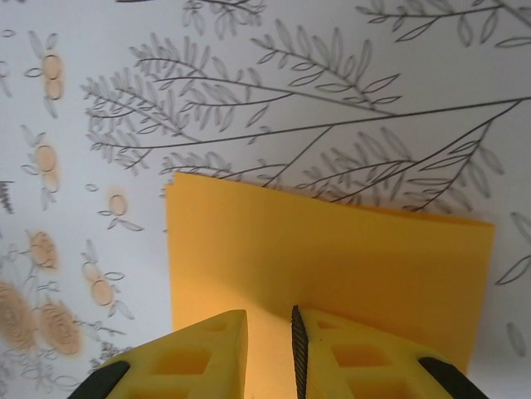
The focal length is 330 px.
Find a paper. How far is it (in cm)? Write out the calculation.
Location: (264, 251)
Edges: (171, 278), (476, 328)
Span in pixels = √((476 − 171)² + (328 − 278)²) = 309 px
Real span ≈ 9.5 cm
Distance = focal length × real span ÷ span in pixels = 330 × 9.5 ÷ 309 = 10.1 cm
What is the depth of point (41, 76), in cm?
12.6
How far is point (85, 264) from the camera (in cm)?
13.7
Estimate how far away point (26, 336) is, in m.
0.170
